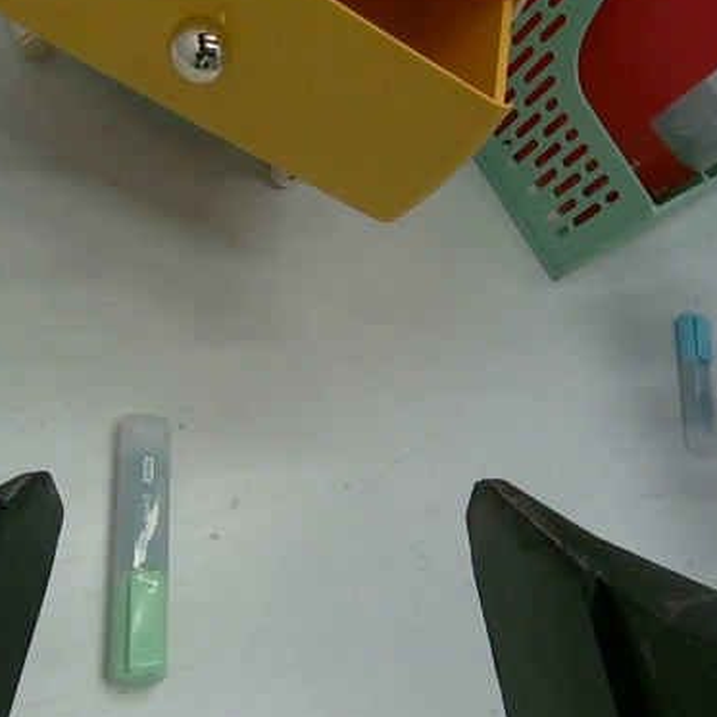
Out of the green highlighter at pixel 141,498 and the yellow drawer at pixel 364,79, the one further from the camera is the green highlighter.
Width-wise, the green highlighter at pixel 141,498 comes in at 2.3 cm.
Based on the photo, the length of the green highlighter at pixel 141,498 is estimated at 11.8 cm.
